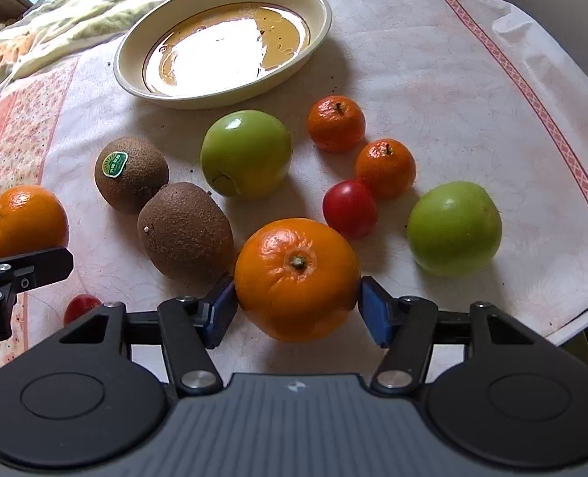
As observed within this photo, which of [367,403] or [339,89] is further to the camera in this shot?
[339,89]

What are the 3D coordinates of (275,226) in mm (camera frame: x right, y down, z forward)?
(-8, -5, 136)

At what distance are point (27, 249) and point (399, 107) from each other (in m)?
0.26

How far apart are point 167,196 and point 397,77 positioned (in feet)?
0.67

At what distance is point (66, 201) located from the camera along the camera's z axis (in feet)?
0.74

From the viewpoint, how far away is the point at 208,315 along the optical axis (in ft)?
0.33

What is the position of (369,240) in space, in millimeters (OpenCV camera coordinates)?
(45, 2, 196)

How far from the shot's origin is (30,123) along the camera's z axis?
0.27 metres

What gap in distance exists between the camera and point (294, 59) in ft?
0.69

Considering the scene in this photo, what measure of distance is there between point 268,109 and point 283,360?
179 millimetres

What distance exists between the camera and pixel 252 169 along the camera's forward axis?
0.584 feet

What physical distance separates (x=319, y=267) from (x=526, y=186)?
0.18 meters

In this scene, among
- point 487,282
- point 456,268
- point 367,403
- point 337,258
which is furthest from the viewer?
point 487,282

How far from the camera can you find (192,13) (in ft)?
0.95

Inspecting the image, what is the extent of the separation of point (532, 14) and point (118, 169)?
0.99 m

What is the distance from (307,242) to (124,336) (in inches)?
2.95

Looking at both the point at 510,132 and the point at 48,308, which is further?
the point at 510,132

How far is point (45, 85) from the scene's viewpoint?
295mm

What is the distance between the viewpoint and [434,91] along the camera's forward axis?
0.24m

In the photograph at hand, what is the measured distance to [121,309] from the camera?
0.09 metres

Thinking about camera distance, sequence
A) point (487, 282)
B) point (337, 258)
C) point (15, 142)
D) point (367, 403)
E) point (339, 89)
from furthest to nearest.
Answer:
point (15, 142) → point (339, 89) → point (487, 282) → point (337, 258) → point (367, 403)

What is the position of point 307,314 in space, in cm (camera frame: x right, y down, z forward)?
(0.5, 2.8, 11.9)

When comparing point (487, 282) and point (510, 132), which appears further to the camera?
point (510, 132)
